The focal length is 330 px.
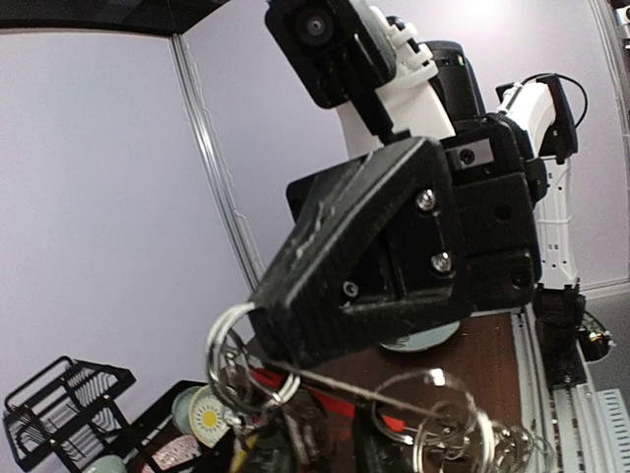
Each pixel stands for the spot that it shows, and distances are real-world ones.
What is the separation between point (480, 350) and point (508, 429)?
217 mm

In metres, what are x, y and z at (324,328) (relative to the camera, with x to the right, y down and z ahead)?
(0.000, 0.017, 0.068)

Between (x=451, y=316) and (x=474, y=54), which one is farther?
(x=474, y=54)

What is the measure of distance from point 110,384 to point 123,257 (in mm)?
373

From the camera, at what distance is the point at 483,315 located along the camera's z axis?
678 mm

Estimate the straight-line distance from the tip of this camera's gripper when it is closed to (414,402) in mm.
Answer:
489

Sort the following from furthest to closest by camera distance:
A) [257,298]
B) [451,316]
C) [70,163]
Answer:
[70,163], [451,316], [257,298]

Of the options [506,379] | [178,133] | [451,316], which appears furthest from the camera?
[178,133]

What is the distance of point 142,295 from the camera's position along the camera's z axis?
0.666 metres

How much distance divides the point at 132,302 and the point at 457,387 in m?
0.678

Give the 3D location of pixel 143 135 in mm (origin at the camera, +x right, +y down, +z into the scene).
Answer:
(-456, -278, 717)

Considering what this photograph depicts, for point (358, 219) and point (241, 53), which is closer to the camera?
point (358, 219)

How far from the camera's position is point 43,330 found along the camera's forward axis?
451 mm

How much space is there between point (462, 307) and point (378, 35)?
0.333 feet

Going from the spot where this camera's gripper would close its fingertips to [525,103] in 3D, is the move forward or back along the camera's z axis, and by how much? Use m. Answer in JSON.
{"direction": "forward", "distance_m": 0.206}

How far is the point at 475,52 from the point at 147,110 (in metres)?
0.790

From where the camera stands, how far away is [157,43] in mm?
758

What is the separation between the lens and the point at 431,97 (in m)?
0.125

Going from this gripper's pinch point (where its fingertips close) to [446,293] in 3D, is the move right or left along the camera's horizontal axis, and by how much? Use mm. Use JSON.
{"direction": "right", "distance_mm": 38}

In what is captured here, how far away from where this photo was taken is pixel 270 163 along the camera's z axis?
2.740 ft

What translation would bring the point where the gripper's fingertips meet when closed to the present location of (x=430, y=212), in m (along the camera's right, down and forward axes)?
(0.033, -0.063, 0.007)

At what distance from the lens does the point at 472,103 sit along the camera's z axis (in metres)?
0.174

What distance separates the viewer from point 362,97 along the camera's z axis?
0.383 ft

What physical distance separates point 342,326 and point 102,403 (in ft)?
1.341

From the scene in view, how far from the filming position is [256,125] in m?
0.811

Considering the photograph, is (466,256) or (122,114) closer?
(466,256)

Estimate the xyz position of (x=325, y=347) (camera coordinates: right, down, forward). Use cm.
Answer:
(0.0, 2.1, 6.8)
